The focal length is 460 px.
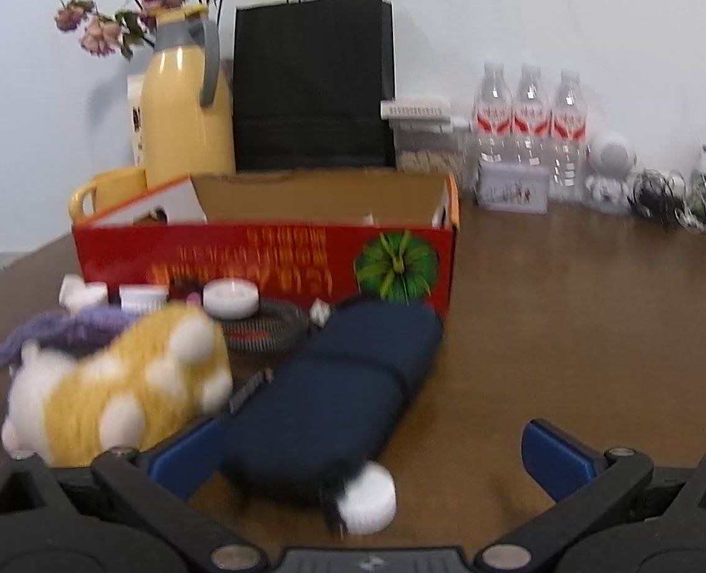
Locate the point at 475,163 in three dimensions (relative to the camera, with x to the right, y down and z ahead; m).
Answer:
(0.188, -0.193, 0.686)

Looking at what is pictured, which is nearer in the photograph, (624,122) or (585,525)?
(585,525)

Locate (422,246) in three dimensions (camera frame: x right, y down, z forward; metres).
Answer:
(0.047, -0.027, 0.309)

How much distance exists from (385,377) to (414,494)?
53 millimetres

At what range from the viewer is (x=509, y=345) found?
29.4cm

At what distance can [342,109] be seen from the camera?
664 millimetres

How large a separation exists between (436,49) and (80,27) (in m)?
0.805

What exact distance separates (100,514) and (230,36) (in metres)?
0.870

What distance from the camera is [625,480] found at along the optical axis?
70mm

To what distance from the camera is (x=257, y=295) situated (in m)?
0.325

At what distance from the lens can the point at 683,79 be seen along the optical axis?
1.937 ft

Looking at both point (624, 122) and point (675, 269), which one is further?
point (624, 122)

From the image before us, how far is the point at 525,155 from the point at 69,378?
691 mm

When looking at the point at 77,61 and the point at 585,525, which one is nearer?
the point at 585,525

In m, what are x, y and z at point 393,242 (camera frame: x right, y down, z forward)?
(0.027, -0.030, 0.311)

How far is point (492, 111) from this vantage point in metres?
0.673

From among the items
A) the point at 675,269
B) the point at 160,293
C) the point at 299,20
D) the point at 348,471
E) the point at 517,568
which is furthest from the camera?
the point at 299,20

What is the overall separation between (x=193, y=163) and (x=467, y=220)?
1.253 ft

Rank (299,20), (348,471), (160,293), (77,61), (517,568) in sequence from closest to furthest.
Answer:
(517,568), (348,471), (160,293), (299,20), (77,61)

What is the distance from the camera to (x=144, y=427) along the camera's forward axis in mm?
165

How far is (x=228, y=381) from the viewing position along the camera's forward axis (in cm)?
21.1

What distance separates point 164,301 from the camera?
1.113 ft

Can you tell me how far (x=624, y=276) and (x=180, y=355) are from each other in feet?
1.347
